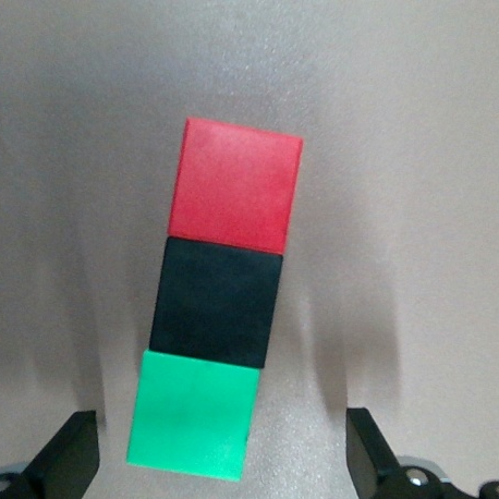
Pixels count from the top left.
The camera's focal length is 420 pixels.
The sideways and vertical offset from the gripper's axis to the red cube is 0.007 m right and 0.086 m up.
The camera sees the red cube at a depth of 0.114 m.
